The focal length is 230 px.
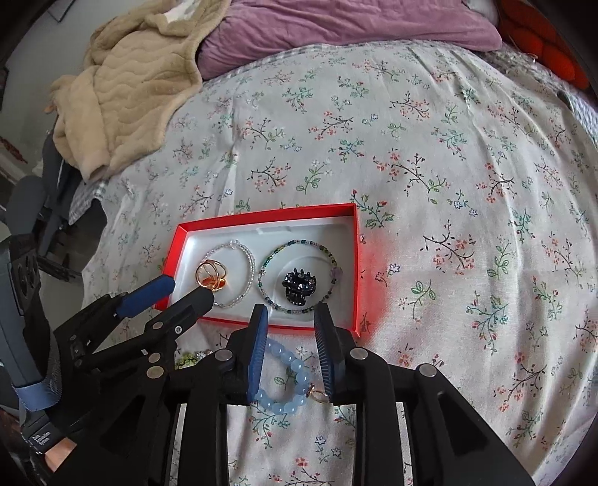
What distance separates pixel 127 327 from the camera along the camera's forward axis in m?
0.270

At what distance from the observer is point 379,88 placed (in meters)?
0.247

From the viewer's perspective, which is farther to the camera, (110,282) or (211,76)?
(211,76)

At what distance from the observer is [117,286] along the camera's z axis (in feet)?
1.077

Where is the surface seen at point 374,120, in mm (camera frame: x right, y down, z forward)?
(106, -172, 249)

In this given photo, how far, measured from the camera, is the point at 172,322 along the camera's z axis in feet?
0.399

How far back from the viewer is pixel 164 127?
0.394m

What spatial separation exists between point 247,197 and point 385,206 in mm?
162

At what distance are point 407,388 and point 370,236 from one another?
0.524ft

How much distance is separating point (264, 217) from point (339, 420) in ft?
0.615

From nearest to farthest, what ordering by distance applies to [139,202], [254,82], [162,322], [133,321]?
[162,322], [133,321], [254,82], [139,202]

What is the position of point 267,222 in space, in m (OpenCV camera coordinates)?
(-0.022, -0.027, 0.201)

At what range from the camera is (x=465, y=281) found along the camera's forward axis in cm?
15.5

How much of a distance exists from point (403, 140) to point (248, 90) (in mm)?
269

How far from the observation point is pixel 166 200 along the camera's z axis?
0.335 meters

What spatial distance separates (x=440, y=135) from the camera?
206 mm

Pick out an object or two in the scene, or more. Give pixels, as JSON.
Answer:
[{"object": "blue fabric strap", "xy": [40, 389]}]

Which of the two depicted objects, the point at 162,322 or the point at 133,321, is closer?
the point at 162,322
